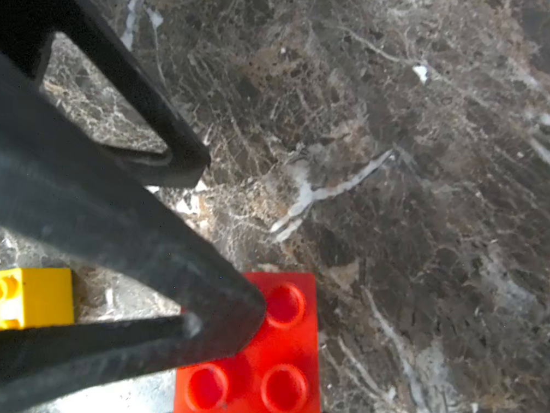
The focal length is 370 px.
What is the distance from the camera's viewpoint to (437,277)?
182mm

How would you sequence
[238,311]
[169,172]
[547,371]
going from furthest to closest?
[547,371] → [169,172] → [238,311]

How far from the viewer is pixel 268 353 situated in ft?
0.255

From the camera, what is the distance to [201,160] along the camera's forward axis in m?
0.136

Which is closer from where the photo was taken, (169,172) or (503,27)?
(169,172)

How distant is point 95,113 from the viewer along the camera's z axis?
191 millimetres

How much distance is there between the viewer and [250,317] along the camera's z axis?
73 mm

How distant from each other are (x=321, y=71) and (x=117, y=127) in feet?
0.362

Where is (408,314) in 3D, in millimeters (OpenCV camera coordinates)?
(62, 48, 179)

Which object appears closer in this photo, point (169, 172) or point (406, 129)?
point (169, 172)

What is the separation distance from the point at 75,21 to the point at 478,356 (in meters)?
0.203

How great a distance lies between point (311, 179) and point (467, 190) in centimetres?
7.4

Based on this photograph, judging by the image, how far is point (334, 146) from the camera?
19.0 cm

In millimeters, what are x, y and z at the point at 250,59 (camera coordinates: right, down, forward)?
(-14, -72, 196)

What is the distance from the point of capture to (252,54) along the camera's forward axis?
19.6 centimetres

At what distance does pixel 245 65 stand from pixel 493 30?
12.5cm

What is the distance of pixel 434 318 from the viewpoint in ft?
0.587

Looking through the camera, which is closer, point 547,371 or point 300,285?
point 300,285

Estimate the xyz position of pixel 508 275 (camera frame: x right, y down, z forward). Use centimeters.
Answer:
(10.8, 3.1, 18.2)

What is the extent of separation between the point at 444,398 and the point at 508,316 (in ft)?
0.151

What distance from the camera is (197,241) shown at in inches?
2.42

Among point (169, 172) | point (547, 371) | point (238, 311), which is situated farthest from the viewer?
point (547, 371)
